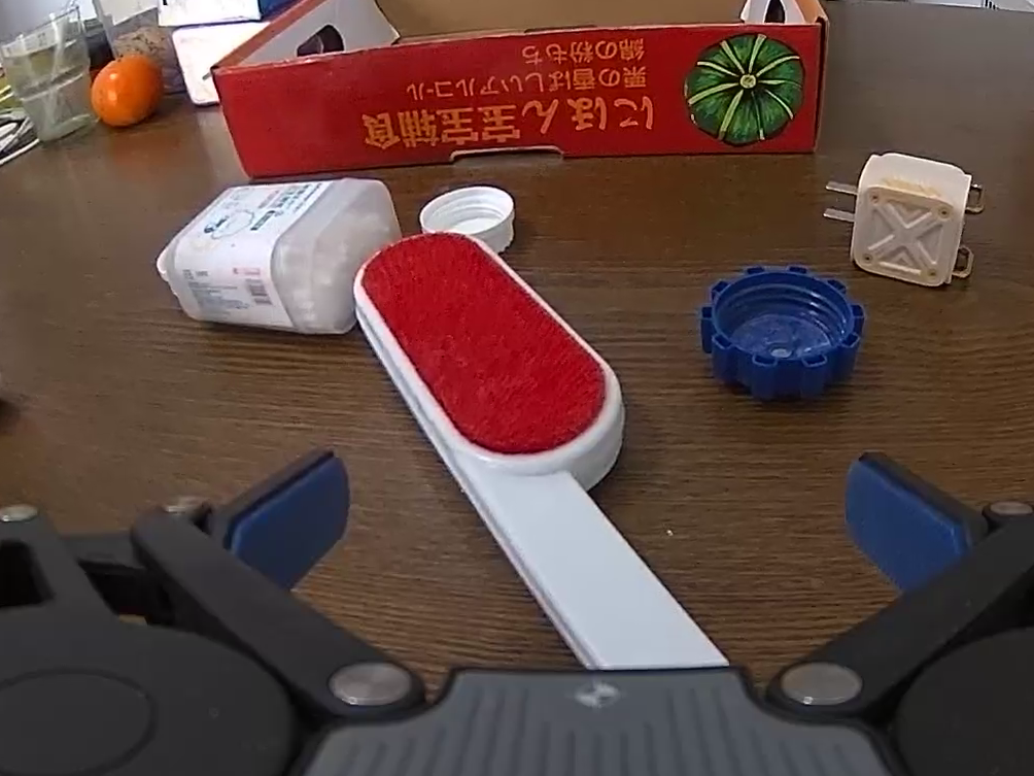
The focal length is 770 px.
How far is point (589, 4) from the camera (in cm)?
56.1
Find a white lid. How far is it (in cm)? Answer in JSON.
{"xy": [480, 210], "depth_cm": 32.8}
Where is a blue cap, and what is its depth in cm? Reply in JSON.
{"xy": [778, 332], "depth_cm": 26.0}
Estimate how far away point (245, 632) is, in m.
0.061
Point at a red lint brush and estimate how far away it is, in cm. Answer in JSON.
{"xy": [508, 392], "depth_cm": 21.7}
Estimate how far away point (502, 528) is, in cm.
18.9
